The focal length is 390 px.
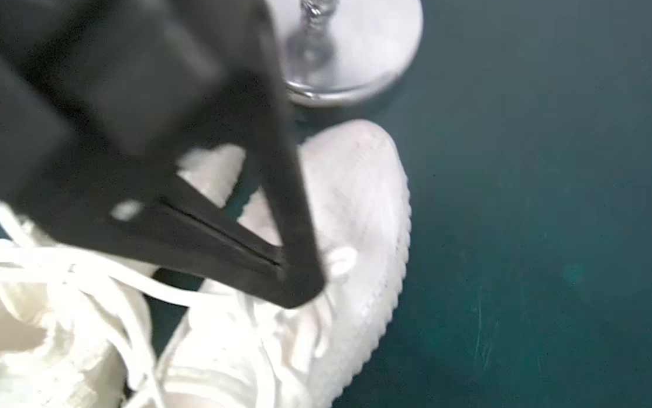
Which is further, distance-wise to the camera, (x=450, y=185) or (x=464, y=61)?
(x=464, y=61)

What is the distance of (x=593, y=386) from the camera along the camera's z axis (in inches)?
10.16

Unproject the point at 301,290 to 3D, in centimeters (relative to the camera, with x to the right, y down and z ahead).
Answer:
(-0.8, 2.5, 12.1)

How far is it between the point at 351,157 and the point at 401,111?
0.09 meters

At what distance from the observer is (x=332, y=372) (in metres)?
0.17

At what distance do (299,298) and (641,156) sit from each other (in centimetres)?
31.5

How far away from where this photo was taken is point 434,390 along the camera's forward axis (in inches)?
9.13

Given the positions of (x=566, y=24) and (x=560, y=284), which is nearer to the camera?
(x=560, y=284)

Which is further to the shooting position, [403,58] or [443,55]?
[443,55]

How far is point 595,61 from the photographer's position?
36.3 cm

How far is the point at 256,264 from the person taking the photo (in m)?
0.11

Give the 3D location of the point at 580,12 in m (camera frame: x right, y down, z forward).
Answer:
(0.199, -0.143, 0.382)

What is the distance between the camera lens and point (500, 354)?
0.822 feet

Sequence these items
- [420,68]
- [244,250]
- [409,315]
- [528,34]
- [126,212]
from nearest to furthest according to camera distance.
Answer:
[126,212], [244,250], [409,315], [420,68], [528,34]

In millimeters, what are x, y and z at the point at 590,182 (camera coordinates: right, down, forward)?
(175, -11, 315)

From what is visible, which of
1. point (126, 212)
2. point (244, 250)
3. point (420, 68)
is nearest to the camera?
point (126, 212)

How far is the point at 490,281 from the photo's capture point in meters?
0.27

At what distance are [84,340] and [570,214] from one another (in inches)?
11.95

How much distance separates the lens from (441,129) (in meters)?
0.30

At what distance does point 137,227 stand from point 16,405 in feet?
0.32

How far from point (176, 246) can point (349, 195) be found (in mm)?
136

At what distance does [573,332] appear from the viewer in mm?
268

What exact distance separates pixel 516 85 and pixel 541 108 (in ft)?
0.08
